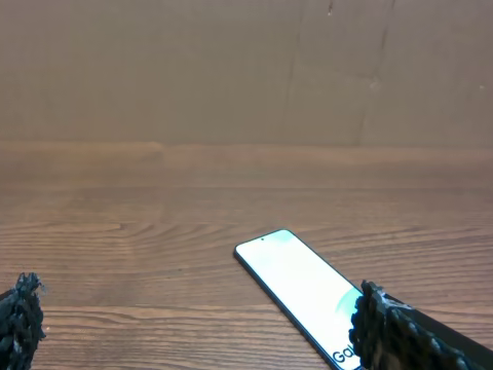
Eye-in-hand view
Is the separation between the phone and the tool tip below 10 cm? Reply YES or NO.
Answer: NO
